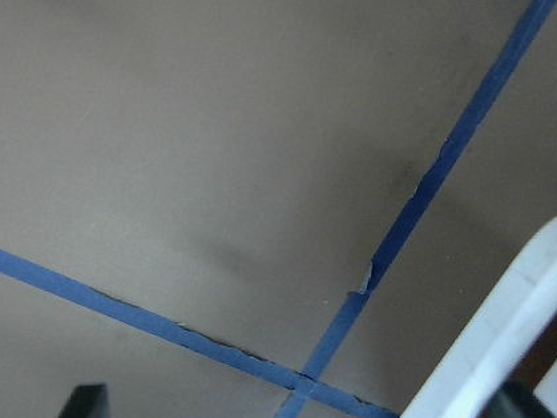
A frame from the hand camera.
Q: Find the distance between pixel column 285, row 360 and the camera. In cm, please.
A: around 30.2 centimetres
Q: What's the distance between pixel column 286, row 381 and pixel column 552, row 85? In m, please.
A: around 0.183 metres
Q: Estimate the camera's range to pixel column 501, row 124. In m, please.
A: around 0.275 metres
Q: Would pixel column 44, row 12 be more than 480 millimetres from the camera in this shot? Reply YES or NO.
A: NO
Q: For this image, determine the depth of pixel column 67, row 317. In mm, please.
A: around 276 millimetres
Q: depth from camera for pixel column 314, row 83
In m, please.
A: around 0.256 metres
